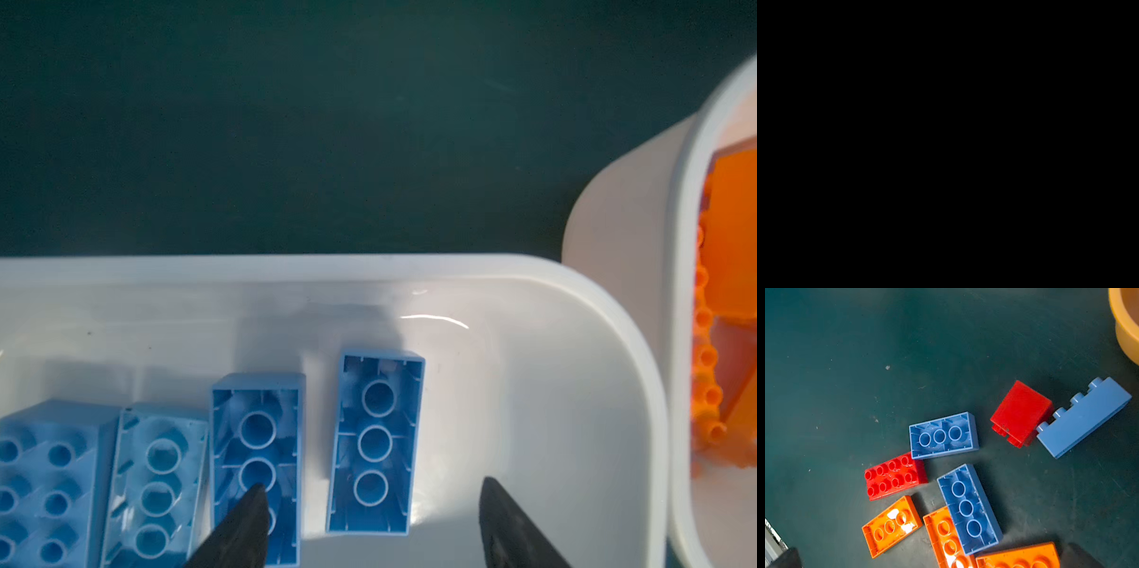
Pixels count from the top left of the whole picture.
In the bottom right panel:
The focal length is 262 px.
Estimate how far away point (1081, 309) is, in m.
0.234
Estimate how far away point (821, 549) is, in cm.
32.4
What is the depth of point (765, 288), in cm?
50.7
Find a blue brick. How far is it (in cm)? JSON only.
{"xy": [1084, 415], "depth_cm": 19.2}
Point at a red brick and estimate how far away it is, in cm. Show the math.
Position in the image: (1019, 414)
Endpoints: (1002, 402), (1036, 426)
Apparent size = √((1036 - 1002)² + (426 - 402)²) = 42 px
Actual size ≈ 3.3 cm
Depth = focal length × actual size / apparent size = 262 × 3.3 / 42 = 20.6 cm
